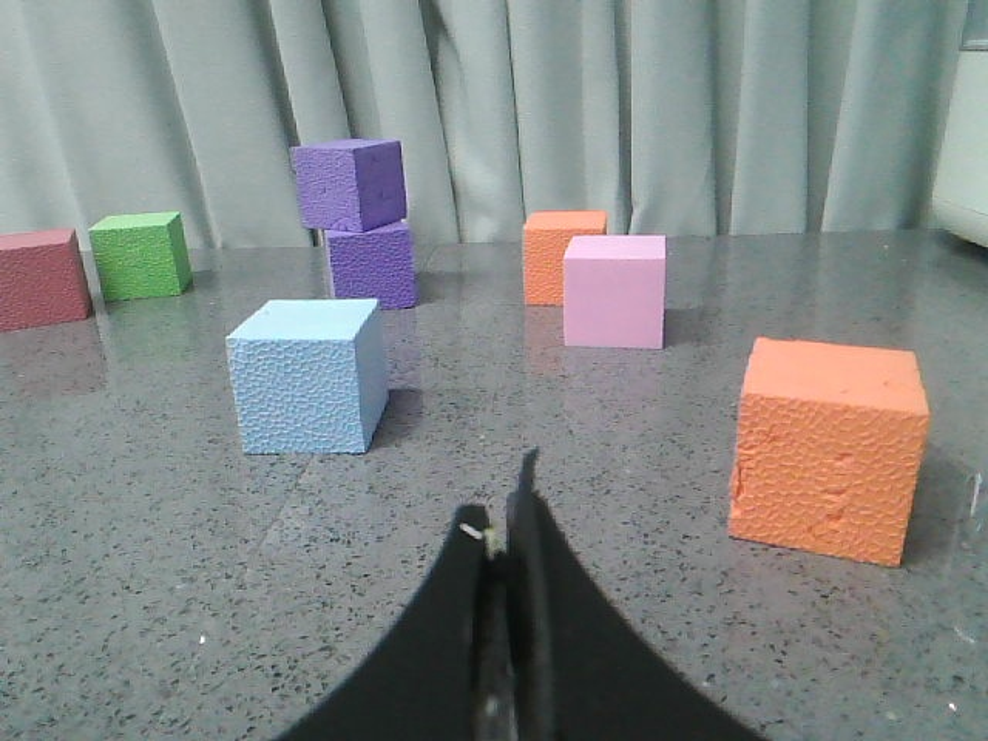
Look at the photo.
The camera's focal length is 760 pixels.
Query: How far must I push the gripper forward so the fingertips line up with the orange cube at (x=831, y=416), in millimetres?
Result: 138 millimetres
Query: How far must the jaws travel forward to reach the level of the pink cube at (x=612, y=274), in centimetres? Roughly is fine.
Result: 35 centimetres
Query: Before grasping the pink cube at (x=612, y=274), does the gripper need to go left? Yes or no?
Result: No
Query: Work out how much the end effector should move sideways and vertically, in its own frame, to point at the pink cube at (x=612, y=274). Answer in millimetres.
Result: 69 millimetres to the right and 47 millimetres down
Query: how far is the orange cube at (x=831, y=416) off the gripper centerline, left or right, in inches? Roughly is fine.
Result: 4 inches to the right
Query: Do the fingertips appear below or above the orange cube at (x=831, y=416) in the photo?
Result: Below
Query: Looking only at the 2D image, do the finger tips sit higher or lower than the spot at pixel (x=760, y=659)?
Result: Higher
